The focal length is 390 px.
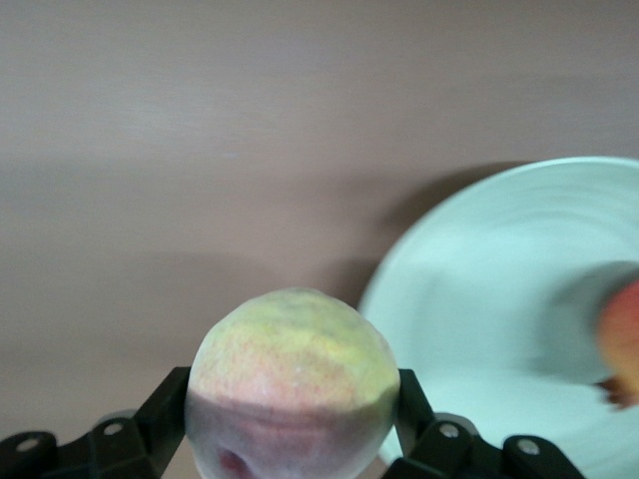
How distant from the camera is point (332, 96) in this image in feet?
0.709

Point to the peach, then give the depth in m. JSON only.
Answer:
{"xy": [292, 375], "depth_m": 0.117}

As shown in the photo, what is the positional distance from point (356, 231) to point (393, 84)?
85 millimetres

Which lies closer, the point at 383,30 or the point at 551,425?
the point at 383,30

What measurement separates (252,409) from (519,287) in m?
0.179

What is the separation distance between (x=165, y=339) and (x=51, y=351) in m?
0.084

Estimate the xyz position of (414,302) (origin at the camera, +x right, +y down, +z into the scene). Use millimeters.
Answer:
(55, 37, 228)

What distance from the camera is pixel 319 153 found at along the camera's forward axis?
223 millimetres

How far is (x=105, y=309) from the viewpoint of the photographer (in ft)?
0.839

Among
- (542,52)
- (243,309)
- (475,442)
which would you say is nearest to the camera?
(475,442)

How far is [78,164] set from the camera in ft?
0.770

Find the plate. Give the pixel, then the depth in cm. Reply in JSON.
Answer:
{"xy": [479, 300], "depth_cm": 23.0}

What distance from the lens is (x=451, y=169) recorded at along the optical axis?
0.720ft

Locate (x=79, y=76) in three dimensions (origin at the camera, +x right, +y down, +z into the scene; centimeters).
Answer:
(-14.2, -9.6, 22.3)

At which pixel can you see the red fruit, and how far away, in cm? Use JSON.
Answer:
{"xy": [622, 336], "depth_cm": 20.6}

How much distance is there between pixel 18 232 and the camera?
24.8 cm

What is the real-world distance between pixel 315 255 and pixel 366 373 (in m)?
0.119

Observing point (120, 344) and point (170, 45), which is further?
point (120, 344)

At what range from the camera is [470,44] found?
205mm

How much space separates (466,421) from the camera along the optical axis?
0.119m
